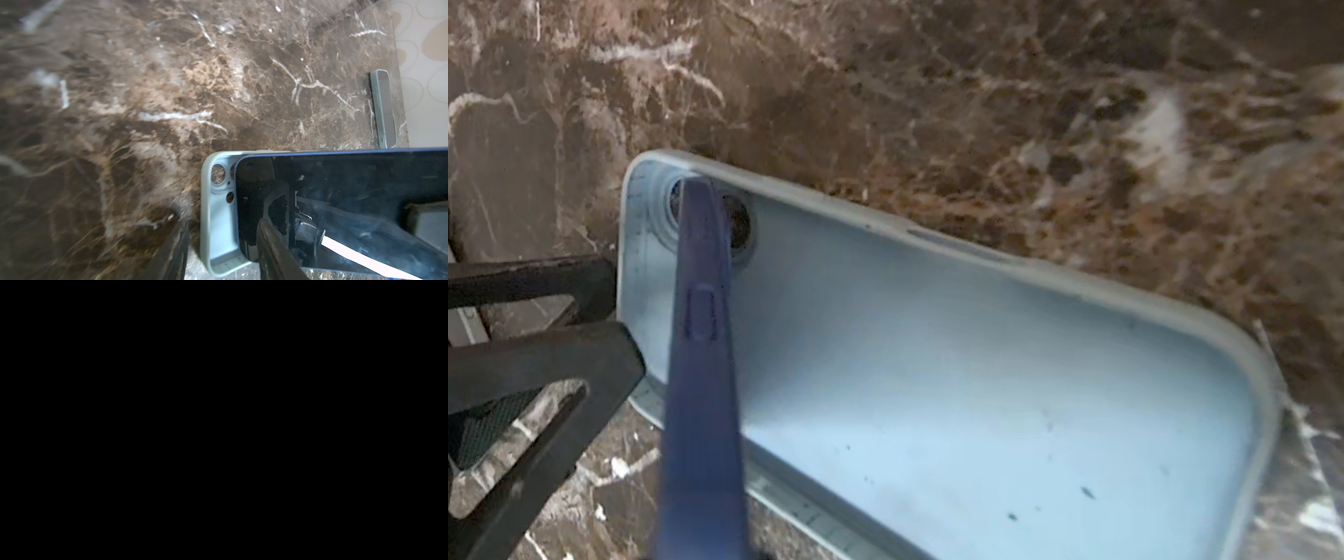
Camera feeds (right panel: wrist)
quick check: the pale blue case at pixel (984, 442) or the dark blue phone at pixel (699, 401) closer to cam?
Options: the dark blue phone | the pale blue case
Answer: the dark blue phone
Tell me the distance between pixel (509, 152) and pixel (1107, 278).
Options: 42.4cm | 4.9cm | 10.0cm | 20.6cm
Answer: 20.6cm
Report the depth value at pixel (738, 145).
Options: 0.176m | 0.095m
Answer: 0.176m
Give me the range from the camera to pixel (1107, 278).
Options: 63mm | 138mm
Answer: 138mm
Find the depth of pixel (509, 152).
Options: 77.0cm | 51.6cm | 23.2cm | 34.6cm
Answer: 23.2cm
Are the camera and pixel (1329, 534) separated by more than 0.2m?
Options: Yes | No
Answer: No
